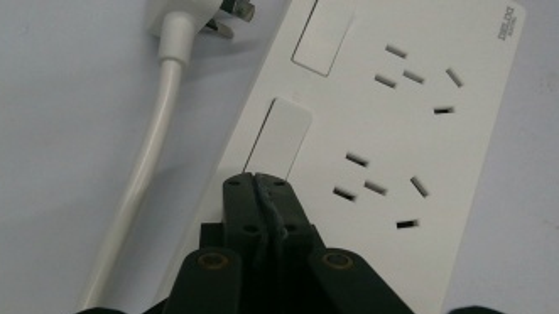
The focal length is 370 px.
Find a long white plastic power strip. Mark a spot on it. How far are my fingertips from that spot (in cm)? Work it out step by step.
Where the fingertips would meet: pixel (260, 209), depth: about 11.2 cm
Long white plastic power strip: pixel (377, 127), depth: about 12.4 cm
Forward = object depth - fingertip depth = 12.4 - 11.2 = 1.2 cm
Right of the fingertips: about 4.1 cm
Down from the fingertips: about -2.8 cm
Total distance = sqrt(forward^2 + right^2 + down^2) = sqrt(1.2^2 + 4.1^2 + (-2.8)^2) = 5.1 cm
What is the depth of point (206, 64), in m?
0.147
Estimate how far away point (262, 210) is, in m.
0.087
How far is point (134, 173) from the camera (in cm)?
11.5
